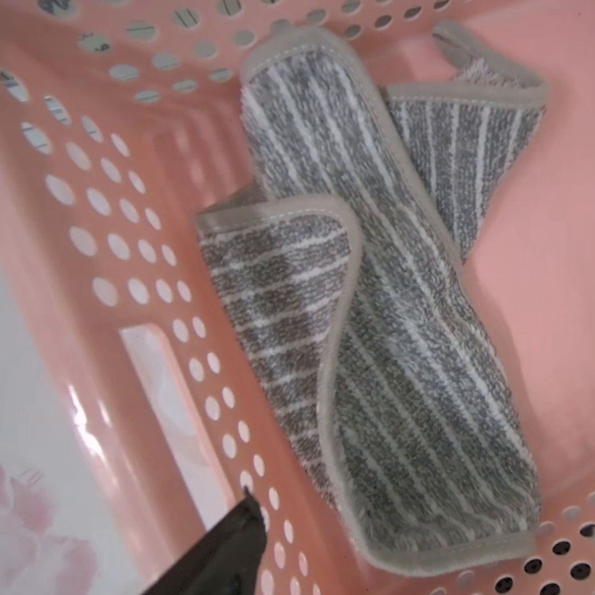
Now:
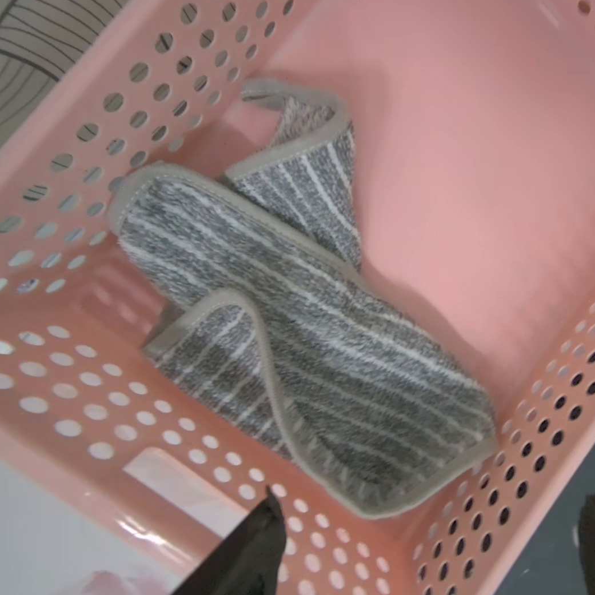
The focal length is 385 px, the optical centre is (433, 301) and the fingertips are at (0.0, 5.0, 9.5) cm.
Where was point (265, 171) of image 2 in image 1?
[434, 105]
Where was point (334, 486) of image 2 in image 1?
[345, 494]
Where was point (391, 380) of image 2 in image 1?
[442, 403]
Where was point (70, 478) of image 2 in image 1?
[56, 303]
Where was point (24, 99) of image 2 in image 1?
out of view
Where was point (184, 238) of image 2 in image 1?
[309, 126]
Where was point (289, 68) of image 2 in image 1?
[485, 36]
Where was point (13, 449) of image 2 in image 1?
[10, 222]
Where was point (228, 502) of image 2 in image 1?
[206, 447]
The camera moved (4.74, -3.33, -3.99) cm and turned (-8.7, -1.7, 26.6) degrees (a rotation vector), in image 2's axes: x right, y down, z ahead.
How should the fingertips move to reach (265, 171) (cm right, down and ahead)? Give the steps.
Same point in image 1: (434, 105)
Lens distortion: small
Corrected for the turn = (434, 105) rotated by (8.7, 1.7, -26.6) degrees = (336, 48)
Parallax in y = 48 - 171 = -123 px
Pixels from centre = 48 - 301 = -253 px
Depth = (focal length * move down - pixels from centre * move ahead) / parallax = (385 * (-3.33) - (-253) * (-3.99)) / (-123) = (-1282.05 - 1009.47) / (-123) = -2291.52 / (-123) = 18.6 cm
Right of the camera ≈ -8.1 cm
Down from the camera ≈ -5.9 cm
Offset = (right, down, depth) - fingertips = (-8.1, -5.9, 18.6) - (0.0, 5.0, 9.5) = (-8.1, -10.9, 9.1) cm
Between the fingers? no
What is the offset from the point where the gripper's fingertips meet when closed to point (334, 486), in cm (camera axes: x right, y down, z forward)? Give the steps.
Same point in image 1: (345, 494)
Lens distortion: small
Corrected for the turn = (345, 494) rotated by (8.7, 1.7, -26.6) degrees = (438, 442)
Parallax in x = 438 - 334 = 104 px
Pixels from centre = 438 - 433 = 5 px
Depth = (focal length * move right - pixels from centre * move ahead) / parallax = (385 * 4.74 - 5 * (-3.99)) / 104 = (1824.9 - (-19.95)) / 104 = 1844.85 / 104 = 17.7 cm
Right of the camera ≈ -4.6 cm
Down from the camera ≈ 8.0 cm
Offset = (right, down, depth) - fingertips = (-4.6, 8.0, 17.7) - (0.0, 5.0, 9.5) = (-4.6, 3.0, 8.2) cm
Between the fingers? no
